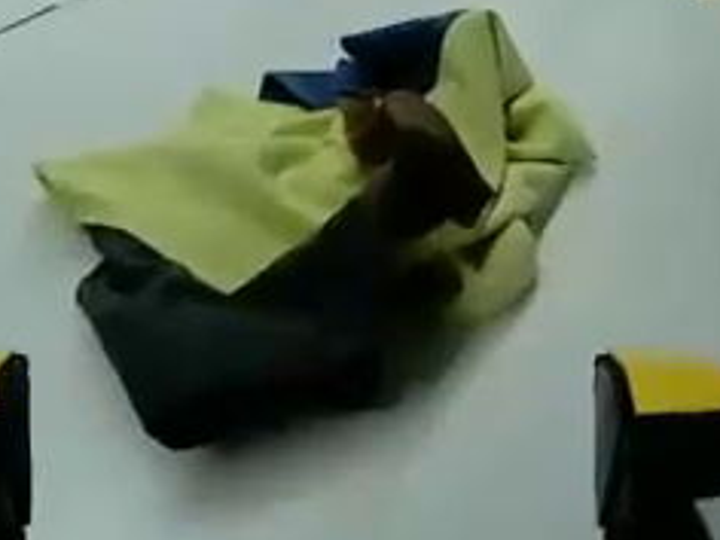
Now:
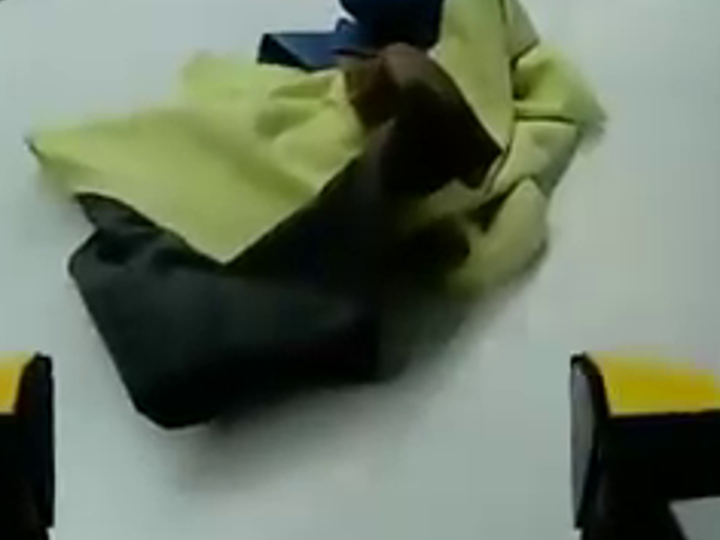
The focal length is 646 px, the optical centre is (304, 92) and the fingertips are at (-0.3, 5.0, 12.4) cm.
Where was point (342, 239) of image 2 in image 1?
[343, 276]
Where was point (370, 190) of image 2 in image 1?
[369, 228]
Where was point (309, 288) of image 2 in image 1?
[310, 321]
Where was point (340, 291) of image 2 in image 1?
[339, 324]
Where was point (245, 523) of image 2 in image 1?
out of view
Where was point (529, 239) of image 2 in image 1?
[519, 276]
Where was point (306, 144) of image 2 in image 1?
[308, 182]
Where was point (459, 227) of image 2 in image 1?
[453, 264]
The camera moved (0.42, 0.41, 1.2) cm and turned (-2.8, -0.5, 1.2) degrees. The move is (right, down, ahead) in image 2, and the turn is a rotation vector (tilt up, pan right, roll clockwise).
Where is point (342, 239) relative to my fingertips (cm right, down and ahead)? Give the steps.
Match in image 1: (343, 276)
Lens distortion: small
Without the rotation = (343, 276) rotated by (2.8, 0.5, -1.2) degrees = (352, 242)
Parallax in x = 352 - 342 = 10 px
Pixels from centre = 352 - 304 = 48 px
Depth = (focal length × move right - pixels from centre × move ahead) / parallax = (646 × 0.42 - 48 × 1.2) / 10 = (271.32 - 57.6) / 10 = 213.72 / 10 = 21.4 cm
Right of the camera ≈ 1.3 cm
Down from the camera ≈ 5.0 cm
From the fingertips = (right, down, depth) - fingertips = (1.3, 5.0, 21.4) - (-0.3, 5.0, 12.4) = (1.6, 0.0, 9.0) cm
Between the fingers? no
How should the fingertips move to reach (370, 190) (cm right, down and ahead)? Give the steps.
Match in image 1: (369, 228)
Lens distortion: small
Without the rotation = (369, 228) rotated by (2.8, 0.5, -1.2) degrees = (377, 194)
Parallax in x = 377 - 370 = 7 px, too small to triangulate
Depth by eye ≈ 21.4 cm
Right of the camera = (x - centre x) × depth / focal length = (370 - 304) × 21.4 / 646 = 2.2 cm
Down from the camera = (y - centre y) × depth / focal length = (190 - 92) × 21.4 / 646 = 3.2 cm
From the fingertips = (right, down, depth) - fingertips = (2.2, 3.2, 21.4) - (-0.3, 5.0, 12.4) = (2.5, -1.8, 9.0) cm
Between the fingers? no
